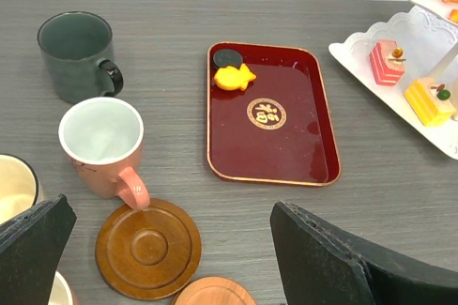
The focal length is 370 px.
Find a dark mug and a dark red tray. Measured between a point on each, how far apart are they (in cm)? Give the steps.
Dark mug: pixel (74, 39), depth: about 48.6 cm
Dark red tray: pixel (291, 152), depth: about 48.0 cm
Difference across the image: about 32.2 cm
Depth difference = 48.6 - 48.0 = 0.6 cm
Distance = sqrt(difference across the image^2 + depth difference^2) = sqrt(32.2^2 + 0.6^2) = 32.2 cm
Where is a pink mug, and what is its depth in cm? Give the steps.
Location: (100, 130)
Edges: (98, 98), (106, 197)
Span in pixels = sqrt((106 - 98)^2 + (197 - 98)^2) = 99 px
True span: about 10.9 cm
Depth = focal length * true span / span in pixels = 370 * 10.9 / 99 = 40.7 cm
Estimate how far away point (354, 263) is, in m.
0.084
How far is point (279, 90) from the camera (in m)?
0.536
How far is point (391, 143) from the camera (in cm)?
50.4
